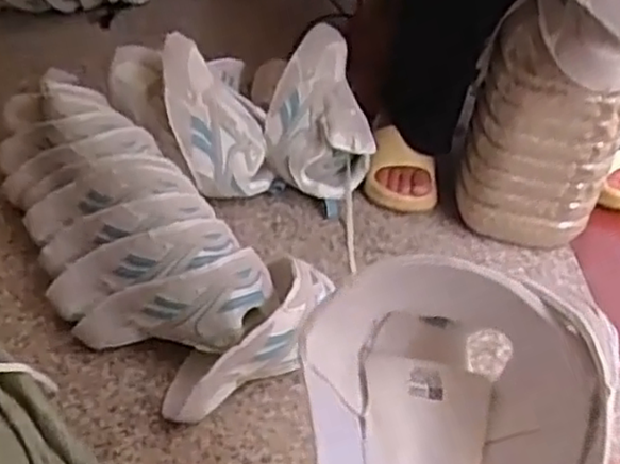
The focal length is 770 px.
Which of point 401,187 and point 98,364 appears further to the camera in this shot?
point 401,187

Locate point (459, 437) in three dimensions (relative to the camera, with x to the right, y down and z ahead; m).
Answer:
(0.094, 0.129, 0.474)

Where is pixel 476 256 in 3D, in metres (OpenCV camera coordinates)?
(0.223, 0.033, 1.026)

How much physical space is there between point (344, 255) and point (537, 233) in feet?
0.854

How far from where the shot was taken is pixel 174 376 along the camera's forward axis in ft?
2.742

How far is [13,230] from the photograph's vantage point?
1002 millimetres

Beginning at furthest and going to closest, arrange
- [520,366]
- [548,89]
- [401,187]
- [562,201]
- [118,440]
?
1. [401,187]
2. [562,201]
3. [548,89]
4. [118,440]
5. [520,366]

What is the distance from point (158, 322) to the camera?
31.56 inches

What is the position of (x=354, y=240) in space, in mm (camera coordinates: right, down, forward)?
(60, 12, 1038)

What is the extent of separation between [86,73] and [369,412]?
99.5 centimetres

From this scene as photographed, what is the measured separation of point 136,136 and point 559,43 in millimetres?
504

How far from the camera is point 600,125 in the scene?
90.2 centimetres

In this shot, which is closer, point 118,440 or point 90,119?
point 118,440

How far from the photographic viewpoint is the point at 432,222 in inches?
42.13

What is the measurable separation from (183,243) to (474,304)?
395mm

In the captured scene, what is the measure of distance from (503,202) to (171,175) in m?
0.421

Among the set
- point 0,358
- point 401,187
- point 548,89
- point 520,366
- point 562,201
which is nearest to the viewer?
point 520,366

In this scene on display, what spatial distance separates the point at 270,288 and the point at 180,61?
340mm

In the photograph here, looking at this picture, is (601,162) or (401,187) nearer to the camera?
(601,162)

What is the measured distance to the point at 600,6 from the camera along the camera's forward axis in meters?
0.761

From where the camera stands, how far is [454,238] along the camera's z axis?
1.047 meters

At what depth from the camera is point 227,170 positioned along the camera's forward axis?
1.013m

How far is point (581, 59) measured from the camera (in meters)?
0.801
